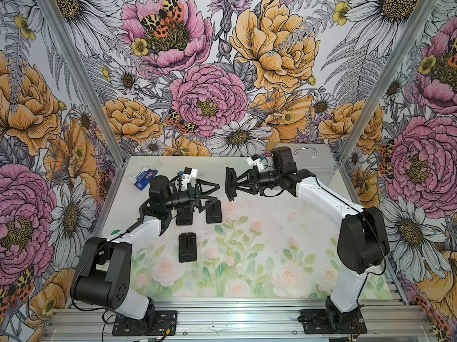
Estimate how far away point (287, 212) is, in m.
1.036
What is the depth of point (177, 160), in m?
1.253
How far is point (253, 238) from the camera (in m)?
0.952
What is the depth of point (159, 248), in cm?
92.3
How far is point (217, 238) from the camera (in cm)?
94.9
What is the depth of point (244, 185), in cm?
79.1
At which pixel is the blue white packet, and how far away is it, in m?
(142, 181), 1.123 m
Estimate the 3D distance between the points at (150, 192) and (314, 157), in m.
0.736
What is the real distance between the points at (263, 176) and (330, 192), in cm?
23.3
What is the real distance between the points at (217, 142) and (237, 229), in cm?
47.1
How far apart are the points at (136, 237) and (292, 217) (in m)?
0.693
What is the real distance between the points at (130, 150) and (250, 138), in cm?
63.9
